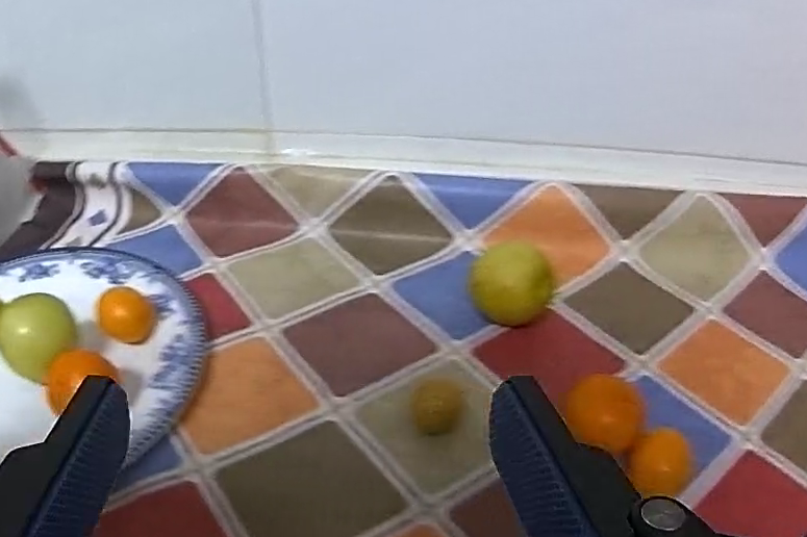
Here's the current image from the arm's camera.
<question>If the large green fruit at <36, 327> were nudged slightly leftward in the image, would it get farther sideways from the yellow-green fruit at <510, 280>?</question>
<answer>yes</answer>
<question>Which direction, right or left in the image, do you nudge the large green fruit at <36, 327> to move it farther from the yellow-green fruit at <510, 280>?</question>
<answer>left</answer>
